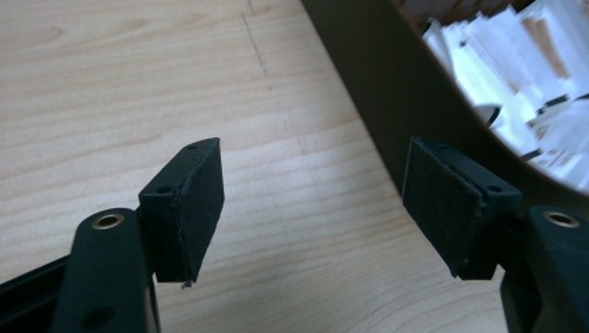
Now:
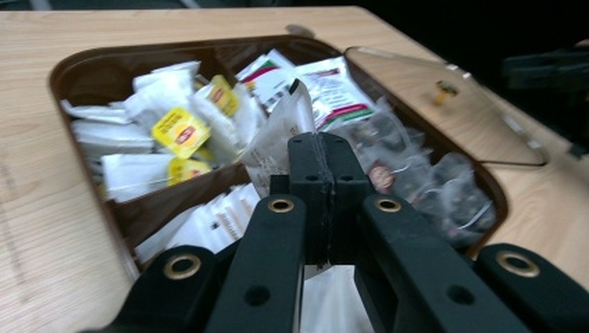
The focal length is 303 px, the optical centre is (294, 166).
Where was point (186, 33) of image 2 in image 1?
out of view
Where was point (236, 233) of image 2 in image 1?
[485, 58]
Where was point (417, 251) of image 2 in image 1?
on the gripper
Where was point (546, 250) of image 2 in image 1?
out of view
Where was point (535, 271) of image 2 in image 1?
on the gripper
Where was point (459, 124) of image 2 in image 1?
out of view
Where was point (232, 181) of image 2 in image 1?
[475, 10]
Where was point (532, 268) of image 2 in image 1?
on the gripper
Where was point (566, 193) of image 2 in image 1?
out of view
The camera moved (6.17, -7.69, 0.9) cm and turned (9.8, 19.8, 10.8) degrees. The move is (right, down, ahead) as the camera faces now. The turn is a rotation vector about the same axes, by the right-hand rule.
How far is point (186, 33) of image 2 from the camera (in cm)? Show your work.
In image 1: out of view, so can't triangulate
Depth ≈ 38.5 cm
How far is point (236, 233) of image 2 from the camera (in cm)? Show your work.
In image 1: (485, 58)
Lens distortion: small
With the camera's turn undone = (485, 58) rotated by (-9.8, -19.8, -10.8) degrees = (342, 104)
Disparity in y = 104 − 233 = -129 px
Pixels from centre = 104 − 166 = -62 px
Depth = (focal length × move down − pixels from centre × move ahead) ÷ disparity = (303 × (-7.69) − (-62) × 0.9) ÷ (-129) = (-2330.07 − (-55.8)) ÷ (-129) = -2274.27 ÷ (-129) = 17.6 cm
